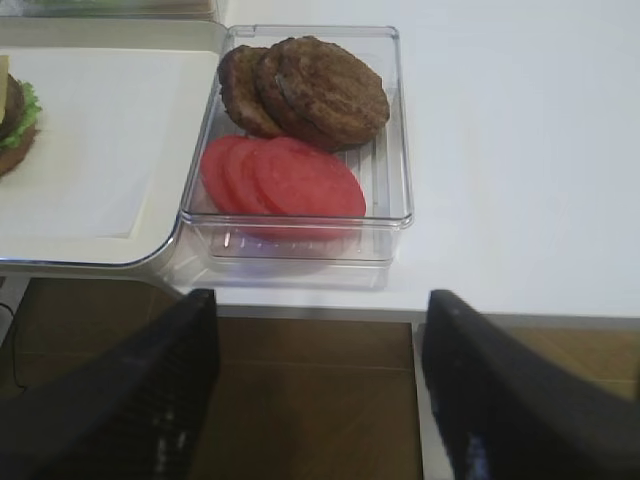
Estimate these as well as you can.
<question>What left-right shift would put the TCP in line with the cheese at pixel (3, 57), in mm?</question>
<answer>234 mm left</answer>
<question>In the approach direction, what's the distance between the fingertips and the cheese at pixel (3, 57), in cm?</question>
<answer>Around 28.1 cm</answer>
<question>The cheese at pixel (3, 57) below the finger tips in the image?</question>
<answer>No</answer>
